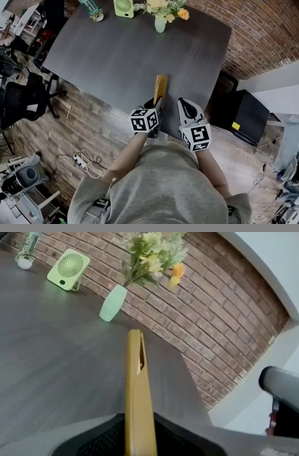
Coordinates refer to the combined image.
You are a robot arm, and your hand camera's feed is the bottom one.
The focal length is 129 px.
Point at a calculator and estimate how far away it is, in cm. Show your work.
Position in the image: (138, 390)
Edge pixels: (124, 411), (153, 411)
Size in the image = 153 - 124 = 29 px
Actual size ~ 2.2 cm
Distance from the camera = focal length * actual size / size in the image = 129 * 2.2 / 29 = 9.8 cm
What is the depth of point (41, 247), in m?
0.633
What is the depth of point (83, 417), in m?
0.132
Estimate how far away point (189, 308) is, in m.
0.681
